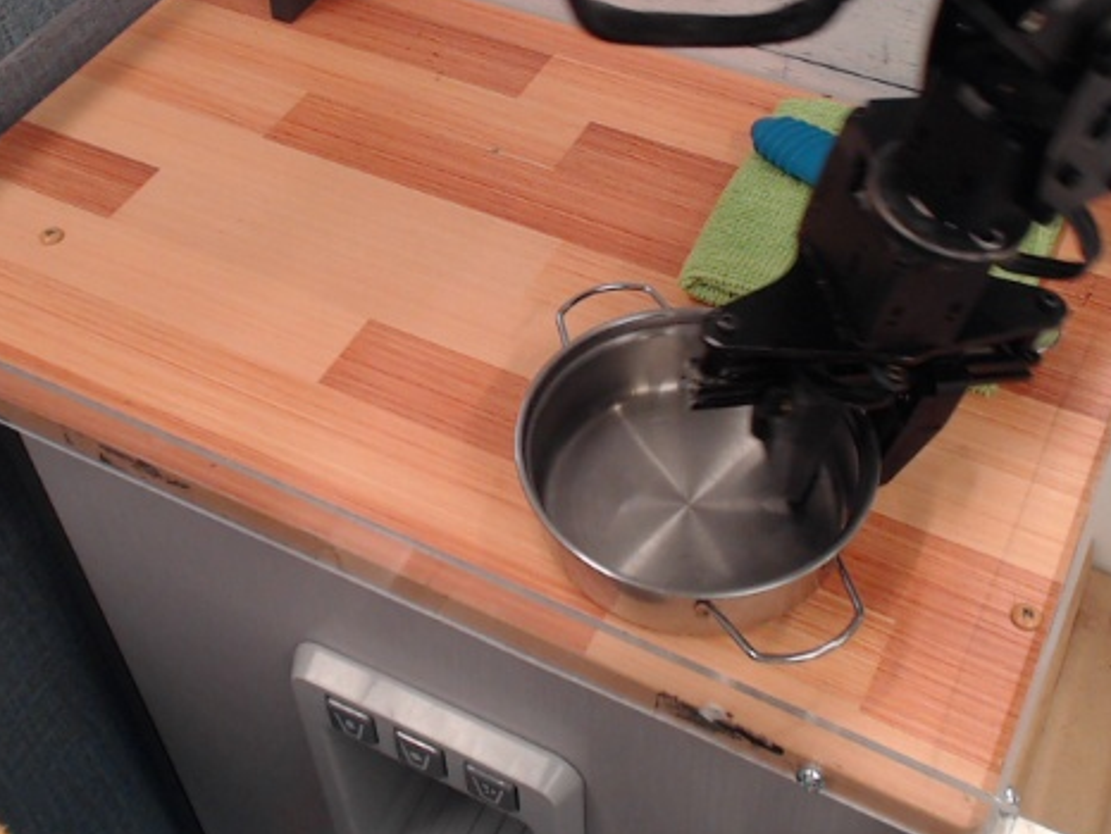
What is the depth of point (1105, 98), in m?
0.297
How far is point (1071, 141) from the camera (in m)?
0.304
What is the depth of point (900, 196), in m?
0.342
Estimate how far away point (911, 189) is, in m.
0.342
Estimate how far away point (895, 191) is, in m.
0.343
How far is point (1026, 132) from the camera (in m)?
0.312
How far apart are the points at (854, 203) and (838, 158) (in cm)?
1.4
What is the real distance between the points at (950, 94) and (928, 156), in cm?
1.7
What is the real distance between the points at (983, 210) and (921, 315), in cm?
4.4
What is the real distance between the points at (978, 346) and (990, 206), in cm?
8.6
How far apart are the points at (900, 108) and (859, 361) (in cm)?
7.0
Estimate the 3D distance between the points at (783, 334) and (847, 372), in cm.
3.0
